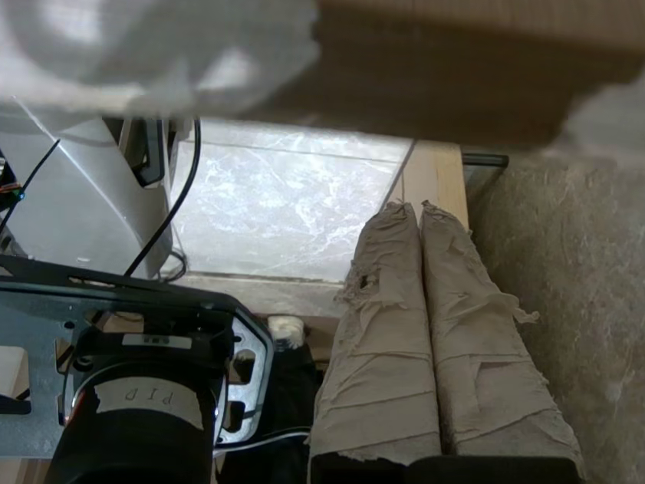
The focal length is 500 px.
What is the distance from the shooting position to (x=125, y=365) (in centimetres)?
30.4

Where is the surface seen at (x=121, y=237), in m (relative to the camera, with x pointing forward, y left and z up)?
(0.562, 0.217, 0.005)

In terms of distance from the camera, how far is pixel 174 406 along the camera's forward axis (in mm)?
286

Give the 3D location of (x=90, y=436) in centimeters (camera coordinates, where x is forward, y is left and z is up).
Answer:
(26.9, 12.0, -10.1)

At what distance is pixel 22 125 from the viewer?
45.3 centimetres

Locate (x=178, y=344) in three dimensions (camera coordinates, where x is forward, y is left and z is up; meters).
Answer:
(0.317, 0.089, -0.063)

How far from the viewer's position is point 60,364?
329 mm

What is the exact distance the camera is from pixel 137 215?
560mm

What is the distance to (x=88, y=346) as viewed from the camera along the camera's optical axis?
1.024 feet

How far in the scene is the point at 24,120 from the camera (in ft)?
1.477

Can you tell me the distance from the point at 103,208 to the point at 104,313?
0.808 feet

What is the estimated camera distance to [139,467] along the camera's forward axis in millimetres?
252

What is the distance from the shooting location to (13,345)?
0.320m
